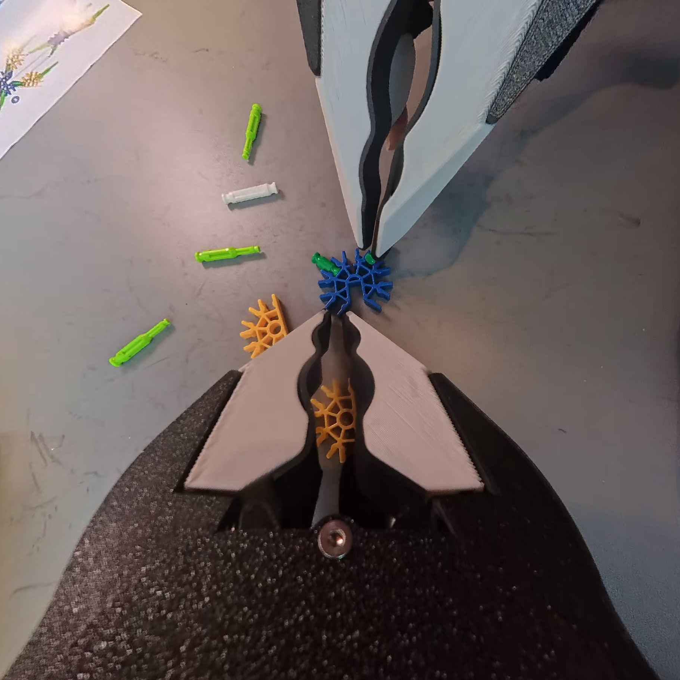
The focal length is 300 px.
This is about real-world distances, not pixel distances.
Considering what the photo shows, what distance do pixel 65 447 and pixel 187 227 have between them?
0.14 meters

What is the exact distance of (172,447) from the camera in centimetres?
7.1

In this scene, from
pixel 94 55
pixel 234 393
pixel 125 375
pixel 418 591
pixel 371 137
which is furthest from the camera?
pixel 94 55

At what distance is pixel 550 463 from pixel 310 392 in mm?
107

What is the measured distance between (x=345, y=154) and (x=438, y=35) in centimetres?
4.2

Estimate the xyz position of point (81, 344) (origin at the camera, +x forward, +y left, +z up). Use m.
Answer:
(0.175, 0.150, -0.003)

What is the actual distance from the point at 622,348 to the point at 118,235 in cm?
27.8

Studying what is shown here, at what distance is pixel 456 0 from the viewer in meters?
0.08

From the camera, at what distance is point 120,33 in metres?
0.24

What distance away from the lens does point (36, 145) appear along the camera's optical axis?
22.2 centimetres

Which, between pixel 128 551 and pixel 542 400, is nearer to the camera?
pixel 128 551

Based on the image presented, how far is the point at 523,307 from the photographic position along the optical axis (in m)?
0.14

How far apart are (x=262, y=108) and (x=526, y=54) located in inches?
6.74

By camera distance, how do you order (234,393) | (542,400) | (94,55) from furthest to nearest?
(94,55)
(542,400)
(234,393)

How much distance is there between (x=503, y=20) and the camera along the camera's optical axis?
0.259 ft

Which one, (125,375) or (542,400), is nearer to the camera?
(542,400)

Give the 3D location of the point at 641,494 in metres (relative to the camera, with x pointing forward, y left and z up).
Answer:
(0.118, -0.120, -0.062)

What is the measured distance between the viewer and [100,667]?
3.8 cm

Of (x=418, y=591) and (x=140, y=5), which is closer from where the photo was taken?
(x=418, y=591)

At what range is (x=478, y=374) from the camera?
0.14m

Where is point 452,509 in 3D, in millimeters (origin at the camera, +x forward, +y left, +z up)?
(59, -22, -34)

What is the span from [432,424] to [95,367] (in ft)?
0.61

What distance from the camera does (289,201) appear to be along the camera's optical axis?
179 mm
